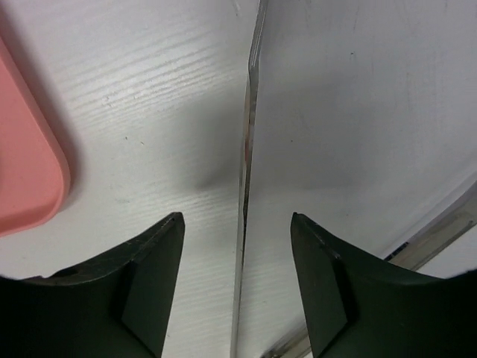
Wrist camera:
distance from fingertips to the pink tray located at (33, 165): 4.5 inches
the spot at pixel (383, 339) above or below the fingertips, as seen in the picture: below
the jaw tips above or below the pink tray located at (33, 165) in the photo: below
